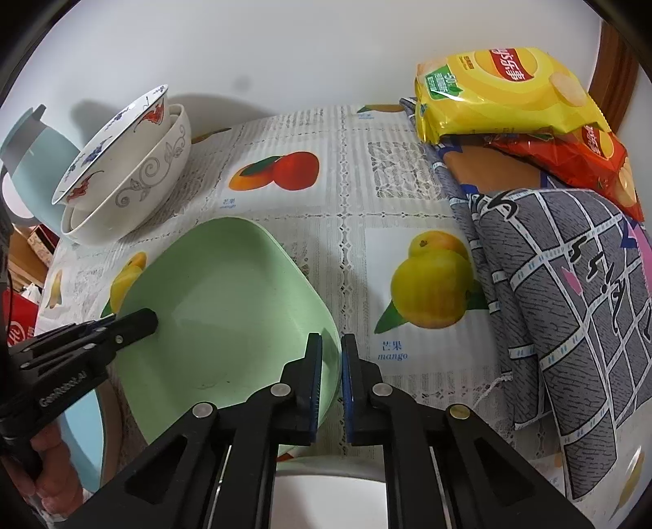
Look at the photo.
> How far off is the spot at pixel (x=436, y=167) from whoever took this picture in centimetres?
18.1
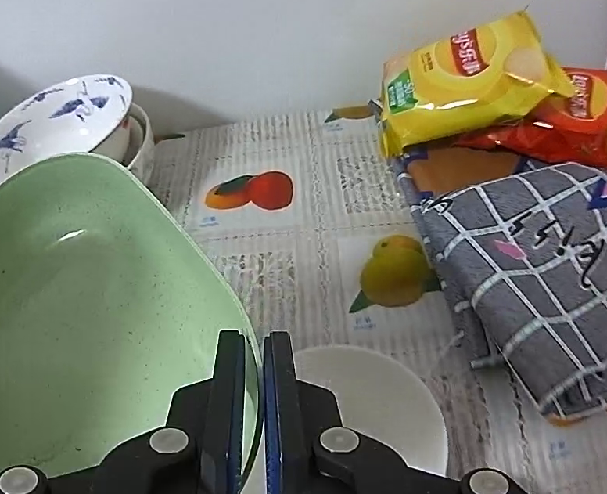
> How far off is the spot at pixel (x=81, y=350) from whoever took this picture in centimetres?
15.6
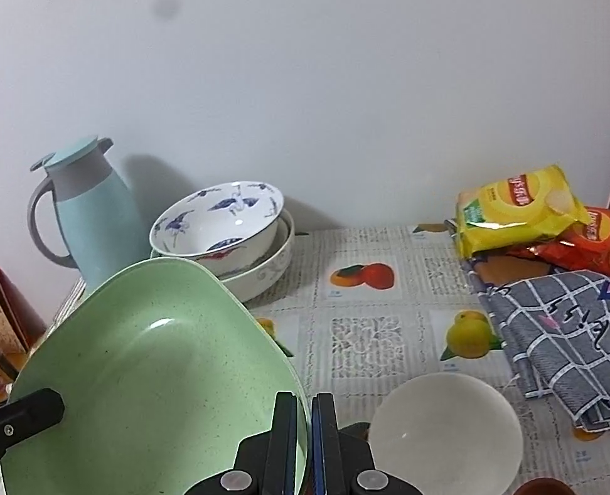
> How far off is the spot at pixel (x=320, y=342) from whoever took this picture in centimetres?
41.3
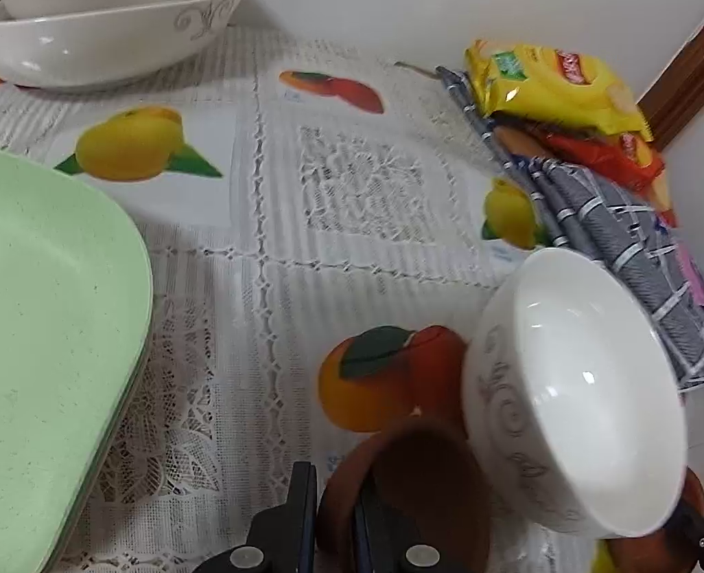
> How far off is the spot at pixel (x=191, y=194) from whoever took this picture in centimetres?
18.4
